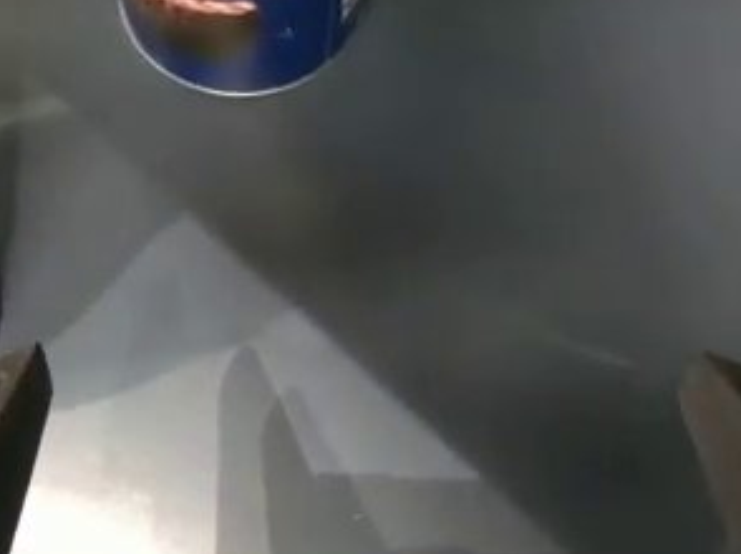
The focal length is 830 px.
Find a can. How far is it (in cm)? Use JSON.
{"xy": [235, 11], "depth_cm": 19.5}
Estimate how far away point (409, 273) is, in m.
0.222
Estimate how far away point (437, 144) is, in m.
0.229
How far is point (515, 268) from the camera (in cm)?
22.1
